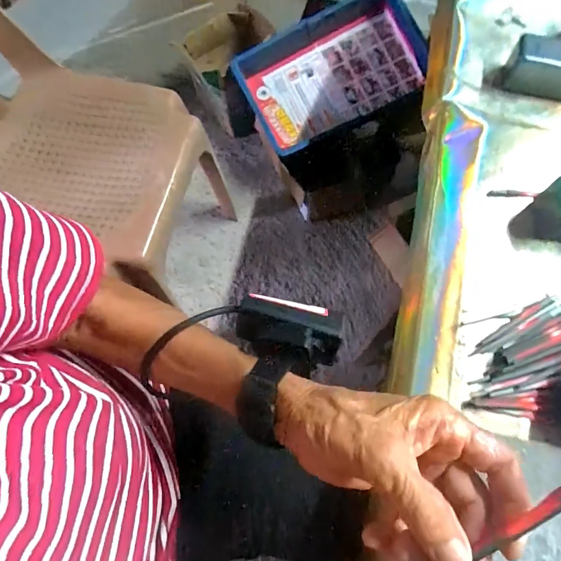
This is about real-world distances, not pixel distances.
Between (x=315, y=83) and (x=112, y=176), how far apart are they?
58.2 centimetres

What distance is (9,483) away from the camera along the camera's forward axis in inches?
7.54

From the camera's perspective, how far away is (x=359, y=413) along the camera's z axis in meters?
0.199

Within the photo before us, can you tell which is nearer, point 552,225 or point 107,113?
point 552,225

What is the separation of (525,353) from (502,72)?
0.382 m

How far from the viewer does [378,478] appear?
0.181m

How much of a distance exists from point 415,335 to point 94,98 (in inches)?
24.97

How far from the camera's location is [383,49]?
0.946 metres

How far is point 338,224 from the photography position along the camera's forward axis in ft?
3.350

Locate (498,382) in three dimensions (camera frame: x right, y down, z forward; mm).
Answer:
(202, 94, 360)

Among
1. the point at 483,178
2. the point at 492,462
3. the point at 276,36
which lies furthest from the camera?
the point at 276,36

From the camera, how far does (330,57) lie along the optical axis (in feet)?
3.156

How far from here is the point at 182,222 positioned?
1.034 meters

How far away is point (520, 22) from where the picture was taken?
0.549 metres

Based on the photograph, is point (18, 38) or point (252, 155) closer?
point (18, 38)

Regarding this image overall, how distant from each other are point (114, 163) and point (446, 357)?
1.881ft

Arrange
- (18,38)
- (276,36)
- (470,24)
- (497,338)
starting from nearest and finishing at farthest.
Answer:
(497,338) → (470,24) → (18,38) → (276,36)

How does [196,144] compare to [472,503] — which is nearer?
[472,503]

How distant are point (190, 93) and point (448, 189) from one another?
827 millimetres

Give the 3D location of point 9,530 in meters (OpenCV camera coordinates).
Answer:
(-0.124, 0.114, 0.185)

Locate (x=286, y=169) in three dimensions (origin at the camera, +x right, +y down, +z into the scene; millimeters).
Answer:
(16, -272, 959)

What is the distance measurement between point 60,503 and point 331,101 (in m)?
0.970

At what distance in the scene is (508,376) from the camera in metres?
0.358
